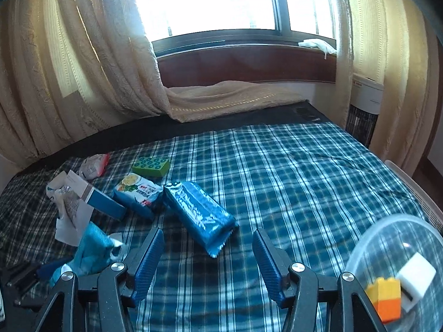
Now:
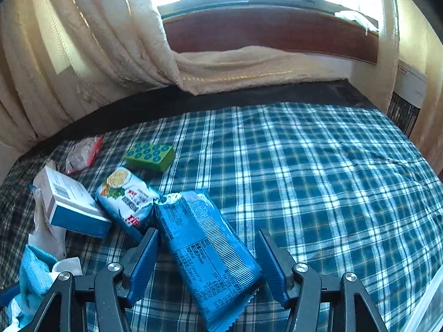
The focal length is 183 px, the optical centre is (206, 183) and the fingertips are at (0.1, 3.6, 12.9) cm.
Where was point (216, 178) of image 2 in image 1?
[200, 178]
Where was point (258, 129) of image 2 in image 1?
[228, 146]
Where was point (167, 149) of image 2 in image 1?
[165, 161]
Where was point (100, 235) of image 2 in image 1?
[119, 218]
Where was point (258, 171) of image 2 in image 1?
[228, 172]
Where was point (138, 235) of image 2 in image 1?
[149, 213]
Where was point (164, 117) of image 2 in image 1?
[158, 140]
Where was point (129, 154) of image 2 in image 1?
[135, 165]
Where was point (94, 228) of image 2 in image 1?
[115, 212]
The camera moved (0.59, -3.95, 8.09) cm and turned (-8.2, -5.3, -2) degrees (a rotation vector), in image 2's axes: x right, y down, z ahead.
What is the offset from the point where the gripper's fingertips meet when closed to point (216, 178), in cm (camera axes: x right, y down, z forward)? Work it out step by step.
Match in image 1: (200, 178)
Lens distortion: small
With the camera's turn undone = (200, 178) rotated by (8.2, 5.3, 2) degrees = (218, 152)
Shift in y = 152 - 178 = -26 px
Pixels from centre = 152 - 183 = -31 px
Depth = (focal length * move down - pixels from centre * move ahead) / shift = (183 * (-3.95) - (-31) * 8.09) / (-26) = (-722.85 - (-250.79)) / (-26) = -472.06 / (-26) = 18.2 cm
Right of the camera = (x - centre x) * depth / focal length = (216 - 206) * 18.2 / 183 = 1.0 cm
Down from the camera = (y - centre y) * depth / focal length = (178 - 183) * 18.2 / 183 = -0.5 cm
From the fingertips = (right, down, depth) - fingertips = (1.0, -0.5, 18.2) - (0.1, 3.6, 12.9) = (0.9, -4.1, 5.3) cm
If I closed now, would that point be between the fingertips? no
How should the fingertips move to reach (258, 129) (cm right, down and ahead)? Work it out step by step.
Match in image 1: (228, 146)
Lens distortion: too large to triangulate
Estimated depth ~ 21.0 cm
Right of the camera ~ 6.3 cm
Down from the camera ~ -6.5 cm
From the fingertips = (right, down, depth) - fingertips = (6.3, -6.5, 21.0) - (0.1, 3.6, 12.9) = (6.2, -10.1, 8.1) cm
If I closed now, would that point be between the fingertips? no
